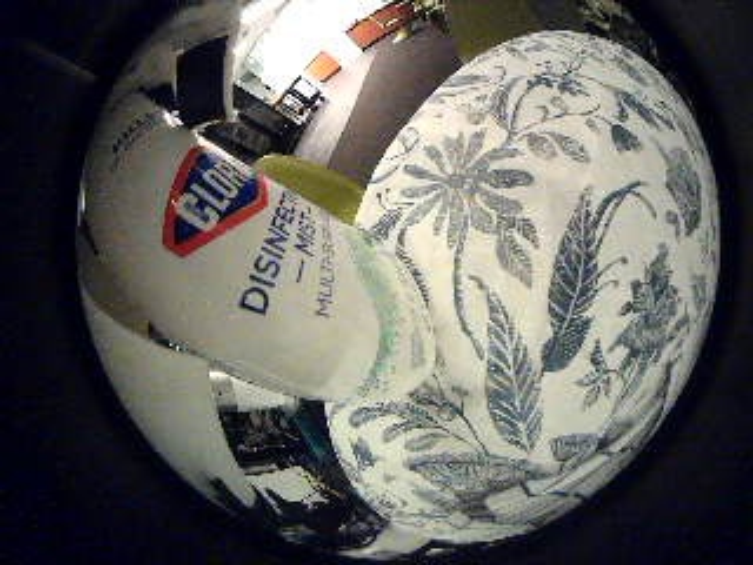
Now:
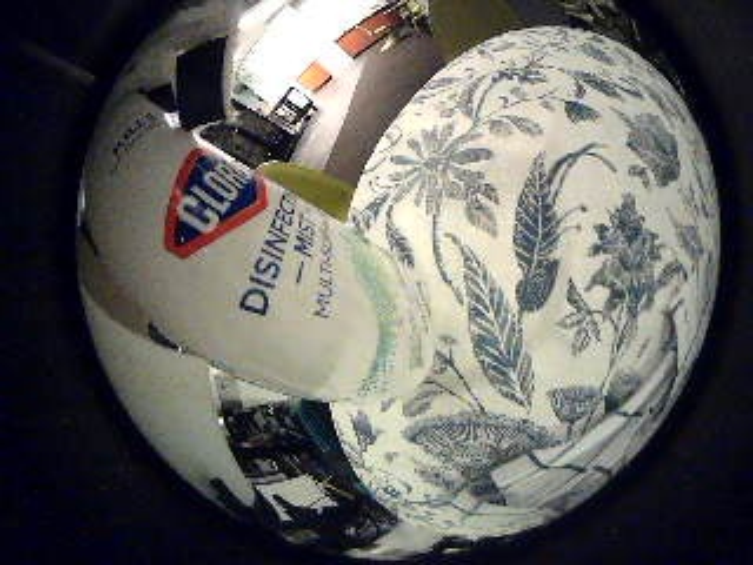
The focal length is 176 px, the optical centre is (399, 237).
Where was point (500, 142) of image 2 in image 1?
[540, 165]
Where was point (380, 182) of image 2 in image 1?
[390, 196]
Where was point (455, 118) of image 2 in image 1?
[485, 127]
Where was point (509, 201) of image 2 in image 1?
[549, 244]
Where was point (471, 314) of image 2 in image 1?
[490, 370]
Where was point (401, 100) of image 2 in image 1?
[415, 96]
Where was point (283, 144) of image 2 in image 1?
[288, 134]
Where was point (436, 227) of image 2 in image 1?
[459, 265]
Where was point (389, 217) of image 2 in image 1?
[401, 244]
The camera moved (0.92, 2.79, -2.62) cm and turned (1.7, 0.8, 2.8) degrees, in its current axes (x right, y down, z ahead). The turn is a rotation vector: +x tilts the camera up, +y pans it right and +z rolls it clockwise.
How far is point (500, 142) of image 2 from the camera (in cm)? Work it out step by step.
Same point in image 1: (540, 165)
Lens distortion: too large to triangulate
Estimated depth: about 12.3 cm
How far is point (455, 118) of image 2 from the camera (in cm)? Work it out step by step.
Same point in image 1: (485, 127)
Lens distortion: too large to triangulate
Estimated depth: about 15.3 cm
